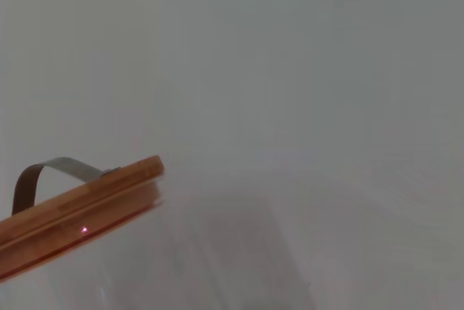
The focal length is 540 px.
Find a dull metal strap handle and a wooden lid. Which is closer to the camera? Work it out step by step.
Dull metal strap handle: pixel (25, 188), depth: about 39.1 cm
Wooden lid: pixel (33, 237), depth: about 31.7 cm
Comparison: 31.7 < 39.1
Closer to the camera: wooden lid
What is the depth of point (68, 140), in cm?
55.1
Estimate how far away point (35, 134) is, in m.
0.57
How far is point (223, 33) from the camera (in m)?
0.48
